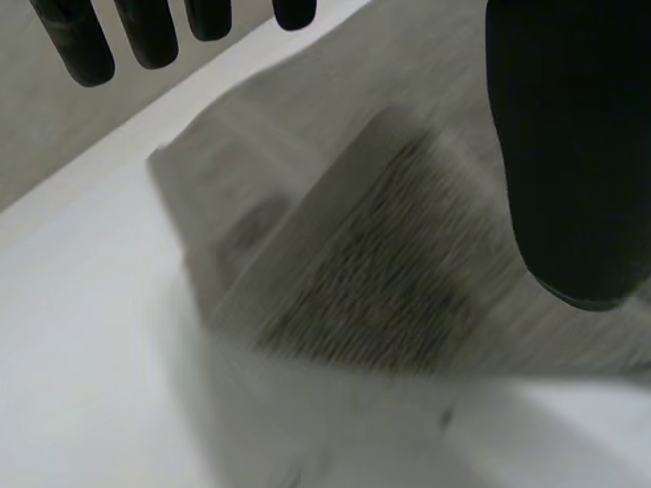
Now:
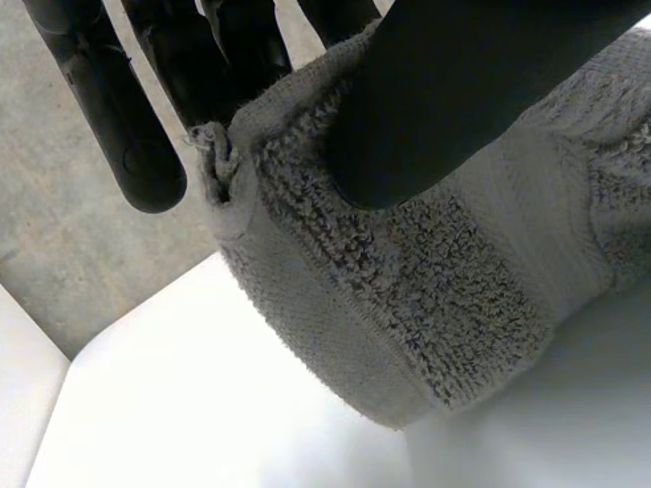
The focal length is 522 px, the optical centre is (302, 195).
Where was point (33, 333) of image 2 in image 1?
out of view
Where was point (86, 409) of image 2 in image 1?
out of view
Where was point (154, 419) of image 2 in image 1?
out of view
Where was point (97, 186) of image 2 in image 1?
out of view
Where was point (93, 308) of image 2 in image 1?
out of view
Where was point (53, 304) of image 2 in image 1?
out of view
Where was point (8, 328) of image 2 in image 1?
out of view
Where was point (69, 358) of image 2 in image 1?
out of view
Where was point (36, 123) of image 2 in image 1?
out of view
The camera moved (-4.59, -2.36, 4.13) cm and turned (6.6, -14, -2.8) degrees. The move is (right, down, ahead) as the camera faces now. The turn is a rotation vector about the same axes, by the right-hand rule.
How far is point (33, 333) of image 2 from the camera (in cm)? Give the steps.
Match in image 1: out of view, so can't triangulate
Depth by eye ≈ 58.1 cm
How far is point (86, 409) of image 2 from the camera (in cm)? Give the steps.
Match in image 1: out of view, so can't triangulate
Depth by eye ≈ 46.8 cm
